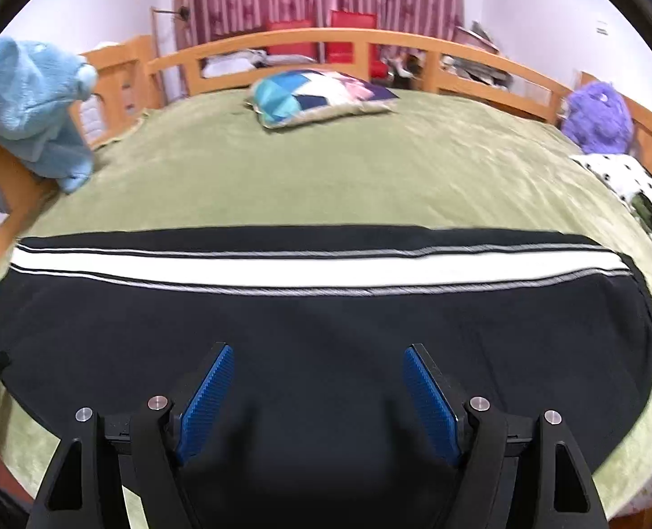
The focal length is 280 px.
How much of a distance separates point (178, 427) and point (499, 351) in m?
0.207

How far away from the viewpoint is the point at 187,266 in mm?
237

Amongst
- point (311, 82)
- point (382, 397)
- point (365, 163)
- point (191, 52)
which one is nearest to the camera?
point (382, 397)

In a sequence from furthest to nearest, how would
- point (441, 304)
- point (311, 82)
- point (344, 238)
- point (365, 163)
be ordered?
point (311, 82), point (365, 163), point (344, 238), point (441, 304)

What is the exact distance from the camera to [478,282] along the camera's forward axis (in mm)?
216

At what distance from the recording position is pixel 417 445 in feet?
0.429

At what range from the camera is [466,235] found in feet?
0.809

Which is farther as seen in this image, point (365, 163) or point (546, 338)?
point (365, 163)

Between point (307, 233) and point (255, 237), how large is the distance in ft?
0.162

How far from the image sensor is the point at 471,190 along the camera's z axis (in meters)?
0.374

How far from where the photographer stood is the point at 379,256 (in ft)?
0.793

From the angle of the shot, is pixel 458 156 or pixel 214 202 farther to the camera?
pixel 458 156

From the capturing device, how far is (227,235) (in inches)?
10.18

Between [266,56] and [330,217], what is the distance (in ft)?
6.415

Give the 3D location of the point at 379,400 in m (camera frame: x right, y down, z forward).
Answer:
(0.033, 0.083, 0.154)

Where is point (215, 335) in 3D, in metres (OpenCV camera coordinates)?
(-0.084, 0.054, 0.194)

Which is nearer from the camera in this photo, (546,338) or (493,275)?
(546,338)

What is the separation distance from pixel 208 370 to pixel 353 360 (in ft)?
0.361

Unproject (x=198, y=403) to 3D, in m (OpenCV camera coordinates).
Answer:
(-0.039, 0.043, 0.071)

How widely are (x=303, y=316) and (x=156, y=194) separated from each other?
34.7cm

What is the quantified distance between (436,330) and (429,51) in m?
1.069

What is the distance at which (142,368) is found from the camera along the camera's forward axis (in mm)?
169

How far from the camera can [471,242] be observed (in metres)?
0.241
